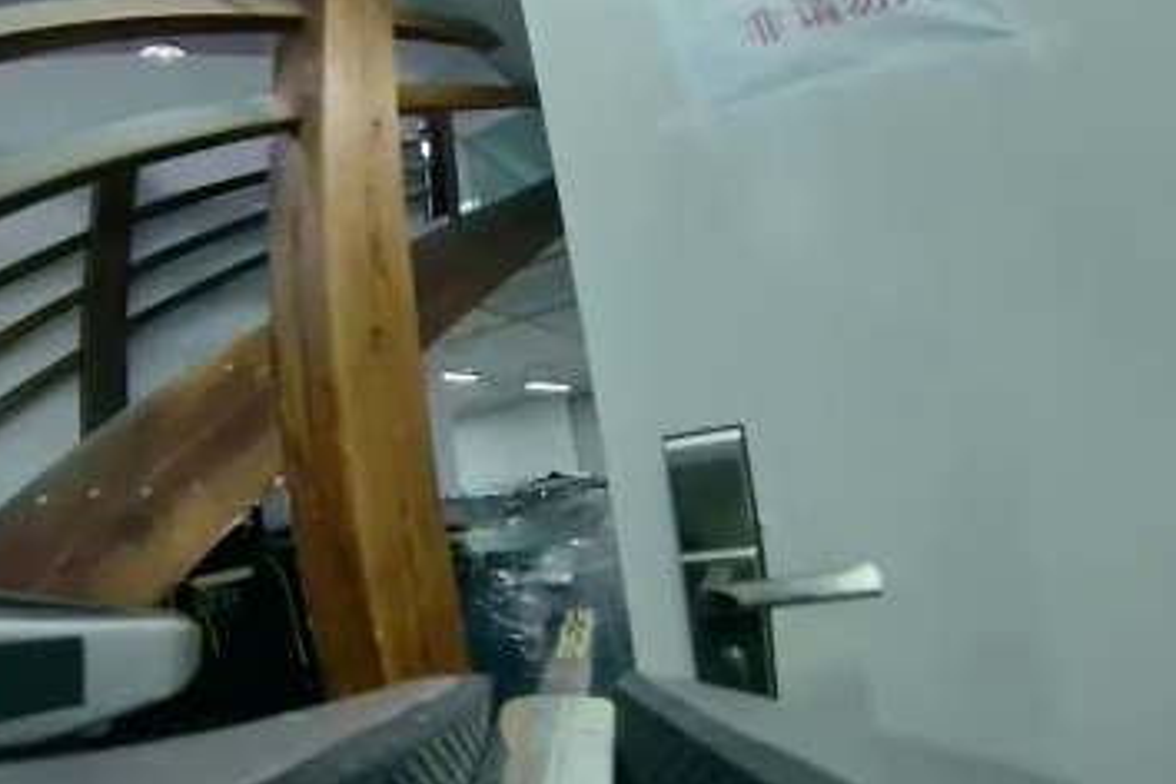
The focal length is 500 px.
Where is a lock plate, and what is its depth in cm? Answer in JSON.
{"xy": [712, 529], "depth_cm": 39.4}
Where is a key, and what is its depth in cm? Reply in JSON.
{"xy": [553, 772], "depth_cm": 8.9}
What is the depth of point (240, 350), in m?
0.595
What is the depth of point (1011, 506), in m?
0.289
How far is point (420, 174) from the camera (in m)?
2.939
